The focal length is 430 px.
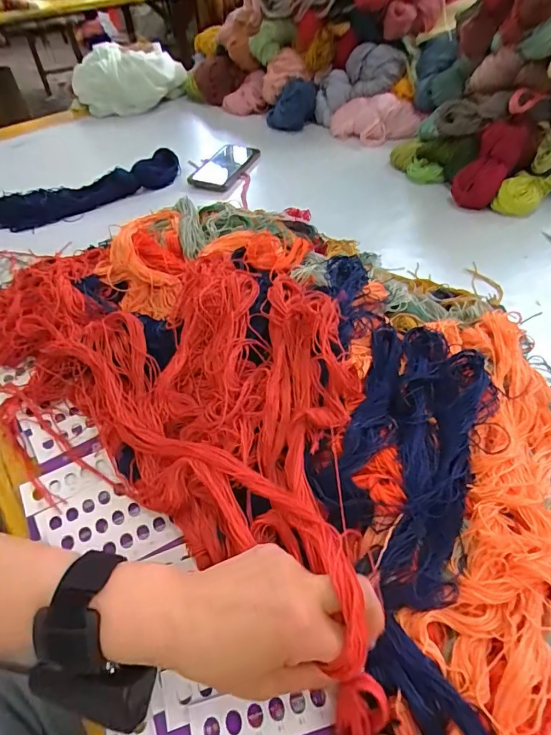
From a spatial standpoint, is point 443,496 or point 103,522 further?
point 103,522

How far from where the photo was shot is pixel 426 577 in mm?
290

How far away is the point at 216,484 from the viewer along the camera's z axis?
32.0 centimetres

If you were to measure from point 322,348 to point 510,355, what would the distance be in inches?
7.03

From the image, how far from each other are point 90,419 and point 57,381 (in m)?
0.052

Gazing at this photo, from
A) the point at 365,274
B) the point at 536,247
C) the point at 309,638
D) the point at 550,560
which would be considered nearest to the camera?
the point at 309,638

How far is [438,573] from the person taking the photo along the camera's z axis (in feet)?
0.956

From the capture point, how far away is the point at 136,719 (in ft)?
0.812

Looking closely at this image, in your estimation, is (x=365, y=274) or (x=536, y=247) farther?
(x=536, y=247)

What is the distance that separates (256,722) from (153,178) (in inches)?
29.30

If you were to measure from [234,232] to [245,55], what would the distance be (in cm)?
78.0

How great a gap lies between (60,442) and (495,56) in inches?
31.00

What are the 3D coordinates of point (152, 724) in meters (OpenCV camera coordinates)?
(-0.076, 0.220, 0.264)

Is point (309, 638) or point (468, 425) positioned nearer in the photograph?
point (309, 638)

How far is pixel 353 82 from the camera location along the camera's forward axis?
0.846 m

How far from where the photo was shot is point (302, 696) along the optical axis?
10.63 inches

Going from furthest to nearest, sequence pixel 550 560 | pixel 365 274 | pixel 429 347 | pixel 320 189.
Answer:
1. pixel 320 189
2. pixel 365 274
3. pixel 429 347
4. pixel 550 560

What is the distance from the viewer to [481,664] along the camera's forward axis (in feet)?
0.860

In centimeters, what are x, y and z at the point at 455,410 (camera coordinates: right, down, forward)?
(14.6, 3.5, 34.8)

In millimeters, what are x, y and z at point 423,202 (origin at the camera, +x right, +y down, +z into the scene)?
(246, -273, 714)

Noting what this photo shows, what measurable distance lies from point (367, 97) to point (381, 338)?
67.0cm

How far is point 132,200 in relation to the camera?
734 mm

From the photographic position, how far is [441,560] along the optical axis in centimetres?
29.6
